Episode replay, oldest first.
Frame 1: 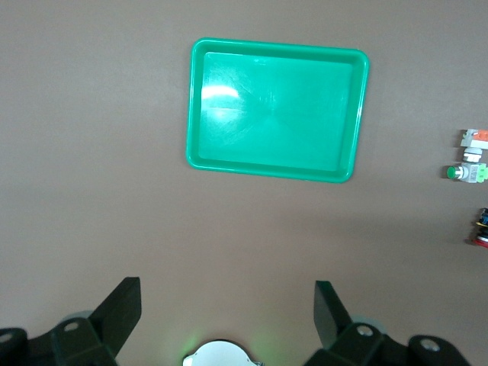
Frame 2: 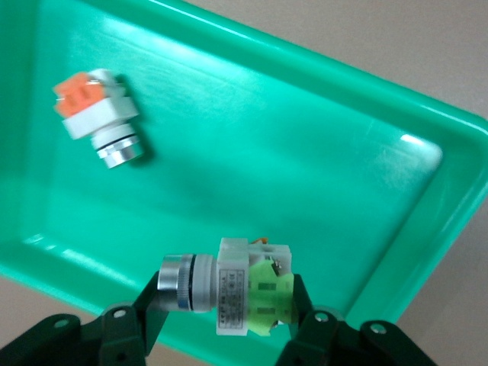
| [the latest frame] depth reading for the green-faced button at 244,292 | 126 mm |
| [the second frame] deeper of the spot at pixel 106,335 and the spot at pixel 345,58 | The spot at pixel 345,58 |
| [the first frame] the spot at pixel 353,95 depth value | 571 mm |
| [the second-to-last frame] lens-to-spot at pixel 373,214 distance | 627 mm |
